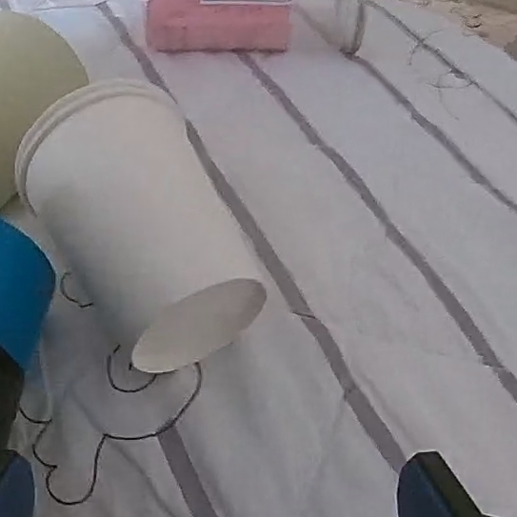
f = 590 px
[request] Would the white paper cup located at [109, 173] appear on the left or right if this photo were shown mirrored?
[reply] right
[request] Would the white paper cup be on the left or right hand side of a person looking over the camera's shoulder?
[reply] left
